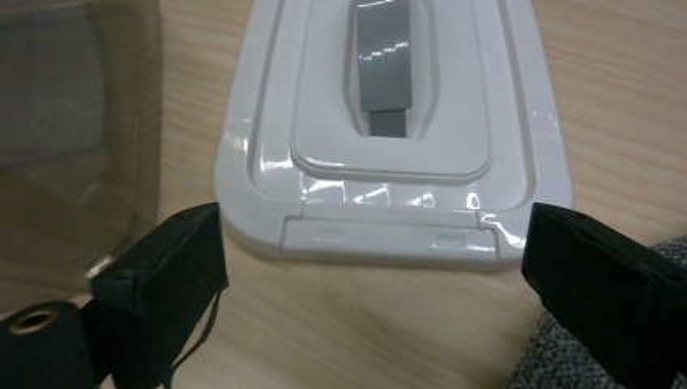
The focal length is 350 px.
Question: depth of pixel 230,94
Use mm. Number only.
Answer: 187

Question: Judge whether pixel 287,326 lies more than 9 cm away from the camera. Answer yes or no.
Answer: yes

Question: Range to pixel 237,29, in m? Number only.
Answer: 0.223

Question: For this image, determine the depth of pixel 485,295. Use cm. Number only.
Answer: 15.3

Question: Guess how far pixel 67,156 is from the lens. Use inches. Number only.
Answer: 7.3

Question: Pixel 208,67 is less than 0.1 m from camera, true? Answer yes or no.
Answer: no

